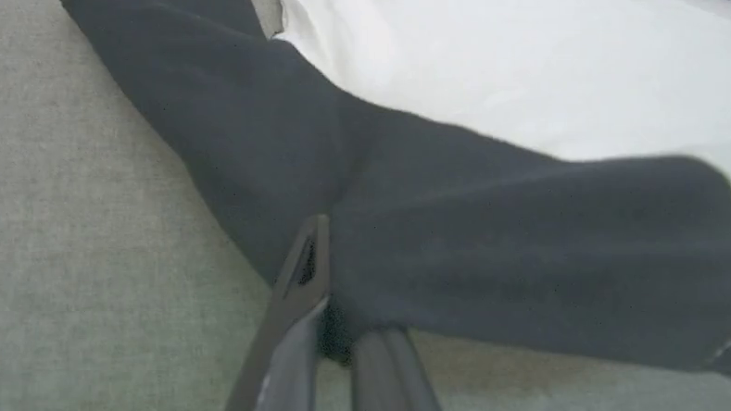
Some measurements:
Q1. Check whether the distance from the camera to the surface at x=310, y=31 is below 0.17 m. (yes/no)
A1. No.

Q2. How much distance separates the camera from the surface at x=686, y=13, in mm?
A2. 344 mm.

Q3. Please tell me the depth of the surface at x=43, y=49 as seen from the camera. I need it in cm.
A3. 19.0 cm.

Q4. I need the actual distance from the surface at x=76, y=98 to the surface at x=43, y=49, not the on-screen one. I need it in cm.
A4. 3.8 cm.

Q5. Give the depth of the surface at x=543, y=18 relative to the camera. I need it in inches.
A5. 11.5 in.

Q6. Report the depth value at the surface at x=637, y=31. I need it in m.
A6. 0.308 m.

